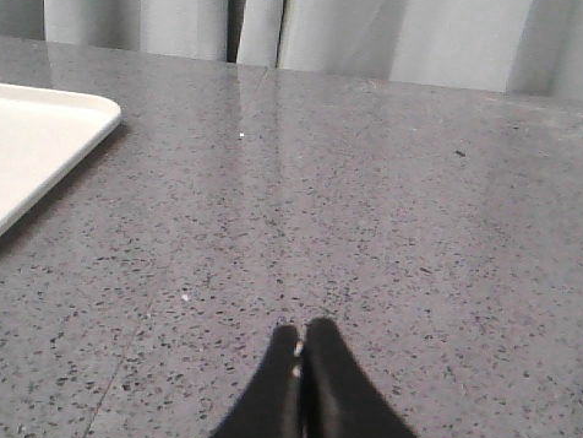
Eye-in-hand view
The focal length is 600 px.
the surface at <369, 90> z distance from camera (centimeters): 56.9
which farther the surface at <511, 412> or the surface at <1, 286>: surface at <1, 286>
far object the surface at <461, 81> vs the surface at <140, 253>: surface at <461, 81>
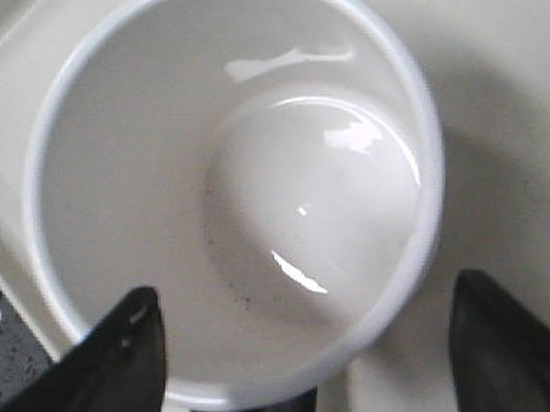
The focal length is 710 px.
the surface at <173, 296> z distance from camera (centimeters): 19.0
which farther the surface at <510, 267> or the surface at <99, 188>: surface at <510, 267>
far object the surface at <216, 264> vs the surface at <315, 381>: surface at <216, 264>
